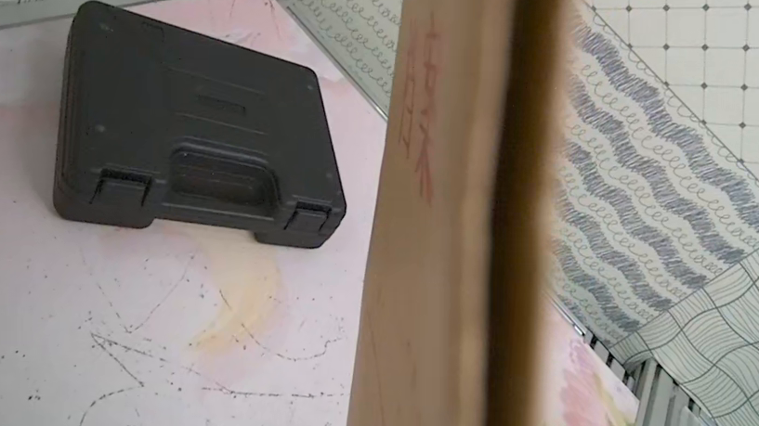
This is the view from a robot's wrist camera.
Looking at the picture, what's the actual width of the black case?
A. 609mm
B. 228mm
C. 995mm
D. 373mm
B
